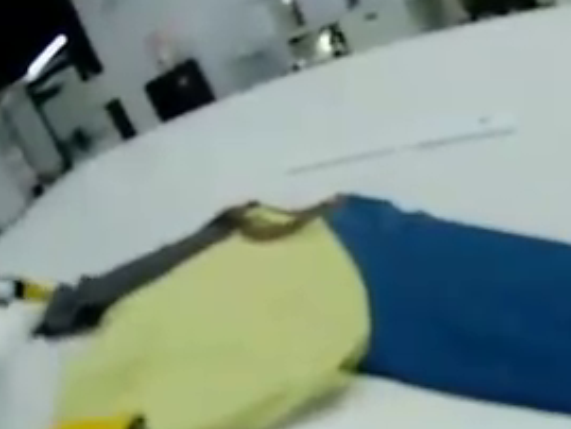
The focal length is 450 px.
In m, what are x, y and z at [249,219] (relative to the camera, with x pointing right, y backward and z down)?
(-0.040, -0.492, 0.006)

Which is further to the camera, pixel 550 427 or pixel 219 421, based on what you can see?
pixel 219 421

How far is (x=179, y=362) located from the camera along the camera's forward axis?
347 mm

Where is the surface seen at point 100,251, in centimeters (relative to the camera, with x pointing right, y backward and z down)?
(-31.3, -70.3, 6.0)

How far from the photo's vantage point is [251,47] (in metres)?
2.78

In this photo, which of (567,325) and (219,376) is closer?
(567,325)

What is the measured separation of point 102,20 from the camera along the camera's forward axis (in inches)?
114.60

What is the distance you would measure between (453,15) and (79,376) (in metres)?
3.24

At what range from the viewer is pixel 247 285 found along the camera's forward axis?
1.294 ft

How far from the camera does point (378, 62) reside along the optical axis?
92.6 cm

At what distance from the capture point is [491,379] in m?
0.21

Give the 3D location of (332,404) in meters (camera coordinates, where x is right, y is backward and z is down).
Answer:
(0.025, -0.248, 0.113)

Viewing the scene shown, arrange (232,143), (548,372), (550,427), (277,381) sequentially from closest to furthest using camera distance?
(550,427), (548,372), (277,381), (232,143)

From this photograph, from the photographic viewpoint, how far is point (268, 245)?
43.7 centimetres

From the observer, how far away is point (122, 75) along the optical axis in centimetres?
311.0

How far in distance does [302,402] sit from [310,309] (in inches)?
3.27

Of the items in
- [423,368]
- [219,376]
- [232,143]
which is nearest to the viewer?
[423,368]

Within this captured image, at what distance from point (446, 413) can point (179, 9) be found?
293.0 cm

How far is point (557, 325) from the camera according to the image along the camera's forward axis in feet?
0.69

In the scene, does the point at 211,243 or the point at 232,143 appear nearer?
the point at 211,243

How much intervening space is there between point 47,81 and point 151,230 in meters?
6.21

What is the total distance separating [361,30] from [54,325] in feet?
7.29

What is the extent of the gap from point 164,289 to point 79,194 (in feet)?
3.20
